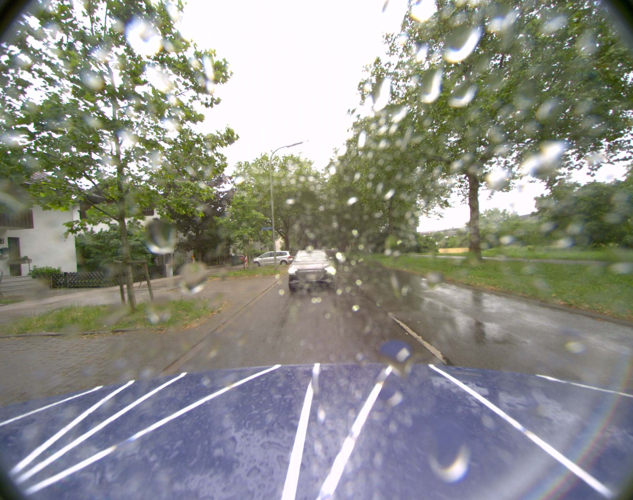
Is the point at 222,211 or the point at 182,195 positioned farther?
the point at 222,211

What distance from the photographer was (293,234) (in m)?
40.7

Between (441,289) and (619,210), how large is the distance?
2383cm

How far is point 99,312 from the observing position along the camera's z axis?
6.52 metres

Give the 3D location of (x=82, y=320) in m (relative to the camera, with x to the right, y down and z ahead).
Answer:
(-5.93, 1.72, 5.61)

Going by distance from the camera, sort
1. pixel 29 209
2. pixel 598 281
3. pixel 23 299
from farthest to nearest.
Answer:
pixel 23 299 > pixel 598 281 > pixel 29 209

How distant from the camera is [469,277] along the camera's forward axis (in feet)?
31.2

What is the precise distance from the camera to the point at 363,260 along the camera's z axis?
27803 millimetres

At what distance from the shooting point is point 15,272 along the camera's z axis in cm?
1212

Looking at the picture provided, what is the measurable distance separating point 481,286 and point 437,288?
1.42m

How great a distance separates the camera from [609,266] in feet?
32.1

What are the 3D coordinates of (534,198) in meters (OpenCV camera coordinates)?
(24.35, -6.09, 25.02)

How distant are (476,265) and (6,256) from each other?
2542 cm

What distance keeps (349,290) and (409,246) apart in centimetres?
4596

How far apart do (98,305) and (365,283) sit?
404 inches

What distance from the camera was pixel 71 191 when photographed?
514 centimetres

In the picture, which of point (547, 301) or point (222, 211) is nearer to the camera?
point (547, 301)

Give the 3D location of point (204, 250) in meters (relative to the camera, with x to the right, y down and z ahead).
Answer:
(-11.84, -0.19, 23.16)

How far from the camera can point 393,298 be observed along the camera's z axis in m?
7.14

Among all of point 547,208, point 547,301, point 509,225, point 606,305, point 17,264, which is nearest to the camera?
point 606,305

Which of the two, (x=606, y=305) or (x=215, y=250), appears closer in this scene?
(x=606, y=305)

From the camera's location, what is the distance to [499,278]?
8.60 m

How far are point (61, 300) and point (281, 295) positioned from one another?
9.15m
